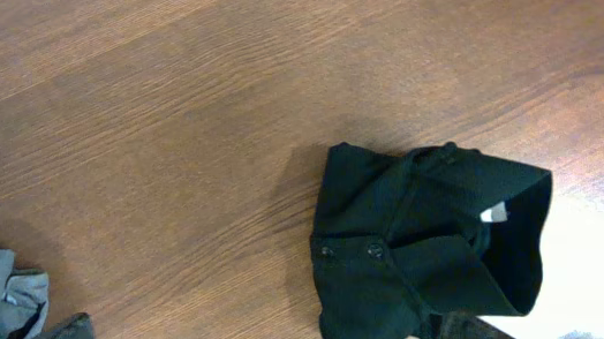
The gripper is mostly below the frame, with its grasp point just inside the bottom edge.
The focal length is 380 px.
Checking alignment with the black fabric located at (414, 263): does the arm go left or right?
Easy: right.
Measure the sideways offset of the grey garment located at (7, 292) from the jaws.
0.250 metres left, more or less.
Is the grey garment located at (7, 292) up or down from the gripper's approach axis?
You'd move down.
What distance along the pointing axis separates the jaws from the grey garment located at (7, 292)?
0.203 metres forward.
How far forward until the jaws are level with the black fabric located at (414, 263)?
Still 0.193 metres.
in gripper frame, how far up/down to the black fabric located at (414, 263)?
Move 0.118 metres down.
